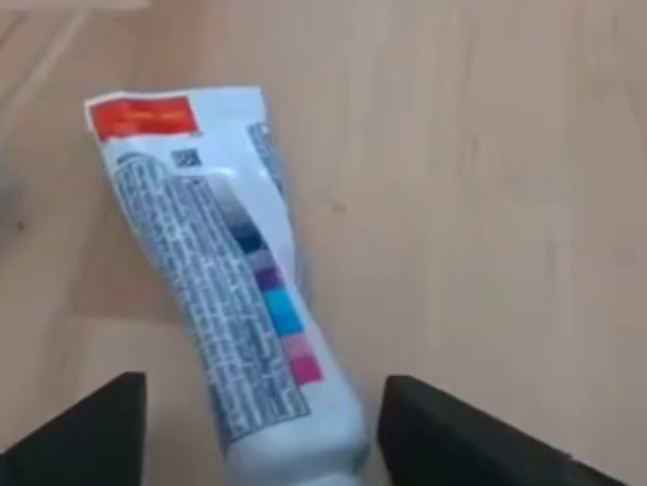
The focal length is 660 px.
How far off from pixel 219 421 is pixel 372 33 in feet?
0.314

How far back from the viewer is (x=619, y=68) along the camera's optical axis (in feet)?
0.477

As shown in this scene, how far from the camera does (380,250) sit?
0.418ft

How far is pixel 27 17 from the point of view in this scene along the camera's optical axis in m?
0.157

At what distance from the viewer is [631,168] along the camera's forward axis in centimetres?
13.5

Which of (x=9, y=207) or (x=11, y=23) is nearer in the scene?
(x=9, y=207)

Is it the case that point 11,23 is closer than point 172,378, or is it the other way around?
point 172,378

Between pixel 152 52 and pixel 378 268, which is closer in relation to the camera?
pixel 378 268

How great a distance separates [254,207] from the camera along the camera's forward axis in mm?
115

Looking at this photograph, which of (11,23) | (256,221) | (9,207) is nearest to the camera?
(256,221)

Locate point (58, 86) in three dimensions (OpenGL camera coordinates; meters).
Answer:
(-0.061, 0.036, -0.147)

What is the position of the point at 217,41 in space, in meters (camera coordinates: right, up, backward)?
(-0.025, 0.046, -0.152)

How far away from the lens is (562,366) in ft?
0.385

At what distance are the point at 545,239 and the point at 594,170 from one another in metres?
0.018

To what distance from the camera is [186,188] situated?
4.58 inches

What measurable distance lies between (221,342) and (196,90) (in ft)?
0.202

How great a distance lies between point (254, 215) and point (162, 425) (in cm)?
4.0

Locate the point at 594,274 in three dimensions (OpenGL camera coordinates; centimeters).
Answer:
(4.7, -0.6, -12.5)

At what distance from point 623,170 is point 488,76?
1.26 inches

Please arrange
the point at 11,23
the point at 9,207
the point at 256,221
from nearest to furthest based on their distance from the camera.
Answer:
the point at 256,221
the point at 9,207
the point at 11,23

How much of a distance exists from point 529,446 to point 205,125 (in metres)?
0.082

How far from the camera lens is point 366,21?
15.3 centimetres

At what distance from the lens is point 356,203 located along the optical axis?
0.433 ft
